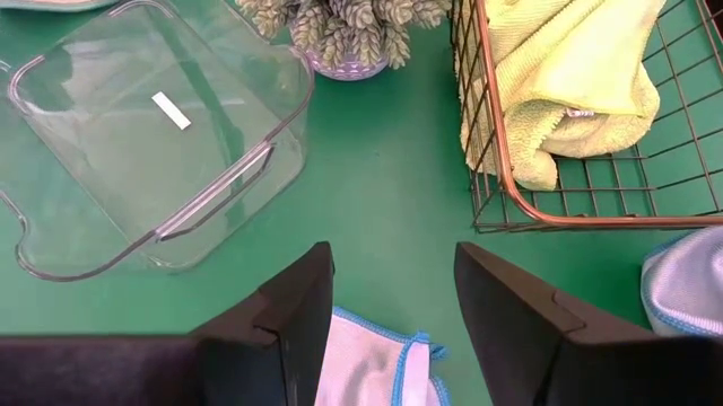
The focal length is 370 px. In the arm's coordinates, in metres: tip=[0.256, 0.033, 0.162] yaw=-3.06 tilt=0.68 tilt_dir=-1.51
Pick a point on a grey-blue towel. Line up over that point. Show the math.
Grey-blue towel: at (688, 282)
Spot straight below the gripper: (371, 302)
Gap right in the image ≈ 0.187 m
Gap up in the image ≈ 0.009 m
Image right, in the arm's axes = (cos(yaw), sin(yaw)) = (cos(-3.06), sin(-3.06)) = (-0.997, -0.082)
Image up, in the arm's axes = (-sin(yaw), cos(yaw)) = (0.082, -0.997)
Move = gap right × image right + gap up × image up = 0.187 × (-0.997, -0.082) + 0.009 × (0.082, -0.997) = (-0.186, -0.024) m
Goal = tip + move = (0.256, 0.033) + (-0.186, -0.024) = (0.070, 0.009) m
Distance to move = √((-0.186)² + (-0.024)²) = 0.188 m
Lined up to begin with (within 0.02 m)? 0.188 ≥ 0.02, so no
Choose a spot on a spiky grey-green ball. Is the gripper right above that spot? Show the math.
Spiky grey-green ball: at (338, 27)
Spot straight below the gripper: (371, 302)
Gap right in the image ≈ -0.025 m
Gap up in the image ≈ 0.163 m
Image right, in the arm's axes = (cos(yaw), sin(yaw)) = (cos(-3.06), sin(-3.06)) = (-0.997, -0.082)
Image up, in the arm's axes = (-sin(yaw), cos(yaw)) = (0.082, -0.997)
Move = gap right × image right + gap up × image up = -0.025 × (-0.997, -0.082) + 0.163 × (0.082, -0.997) = (0.038, -0.160) m
Goal = tip + move = (0.256, 0.033) + (0.038, -0.160) = (0.294, -0.127) m
Distance to move = √(0.038² + (-0.160)²) = 0.164 m
Lined up (within 0.02 m)? 0.164 ≥ 0.02, so no
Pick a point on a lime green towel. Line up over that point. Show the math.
Lime green towel: at (566, 78)
Spot straight below the gripper: (371, 302)
Gap right in the image ≈ 0.111 m
Gap up in the image ≈ 0.123 m
Image right, in the arm's axes = (cos(yaw), sin(yaw)) = (cos(-3.06), sin(-3.06)) = (-0.997, -0.082)
Image up, in the arm's axes = (-sin(yaw), cos(yaw)) = (0.082, -0.997)
Move = gap right × image right + gap up × image up = 0.111 × (-0.997, -0.082) + 0.123 × (0.082, -0.997) = (-0.101, -0.132) m
Goal = tip + move = (0.256, 0.033) + (-0.101, -0.132) = (0.155, -0.099) m
Distance to move = √((-0.101)² + (-0.132)²) = 0.166 m
Lined up to begin with (within 0.02 m)? 0.166 ≥ 0.02, so no
